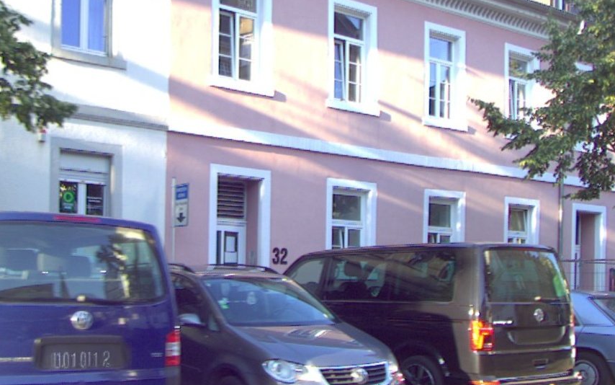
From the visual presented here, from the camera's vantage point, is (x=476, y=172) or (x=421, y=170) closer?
(x=421, y=170)

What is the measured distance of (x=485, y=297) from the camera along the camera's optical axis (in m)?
7.97

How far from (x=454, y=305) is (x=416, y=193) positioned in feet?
32.4

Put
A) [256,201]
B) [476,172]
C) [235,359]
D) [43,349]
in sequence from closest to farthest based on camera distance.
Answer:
[43,349] < [235,359] < [256,201] < [476,172]

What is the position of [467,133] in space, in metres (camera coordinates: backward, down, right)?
(-18.87, -1.35, 3.89)

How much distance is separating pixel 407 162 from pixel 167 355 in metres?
12.7

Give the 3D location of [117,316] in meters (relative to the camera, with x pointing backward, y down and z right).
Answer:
(-4.98, 0.86, -1.39)

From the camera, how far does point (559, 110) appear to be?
46.7 ft

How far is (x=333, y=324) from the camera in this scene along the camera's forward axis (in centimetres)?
720

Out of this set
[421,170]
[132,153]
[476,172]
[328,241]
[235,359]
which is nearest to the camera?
[235,359]

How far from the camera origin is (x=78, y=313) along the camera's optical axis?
4769 mm

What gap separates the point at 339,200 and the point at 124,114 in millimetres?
6136

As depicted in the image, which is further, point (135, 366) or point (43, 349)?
point (135, 366)

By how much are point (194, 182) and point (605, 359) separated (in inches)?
294

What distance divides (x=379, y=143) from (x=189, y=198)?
204 inches

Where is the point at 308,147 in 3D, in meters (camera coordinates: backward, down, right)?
(-15.50, -0.91, -0.03)

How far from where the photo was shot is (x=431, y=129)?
59.5 ft

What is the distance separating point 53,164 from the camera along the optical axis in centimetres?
1195

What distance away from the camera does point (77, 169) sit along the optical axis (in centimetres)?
1235

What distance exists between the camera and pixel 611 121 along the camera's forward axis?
49.3 feet

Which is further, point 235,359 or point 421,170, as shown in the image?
point 421,170

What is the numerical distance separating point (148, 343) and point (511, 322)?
457 centimetres

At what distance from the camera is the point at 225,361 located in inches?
252
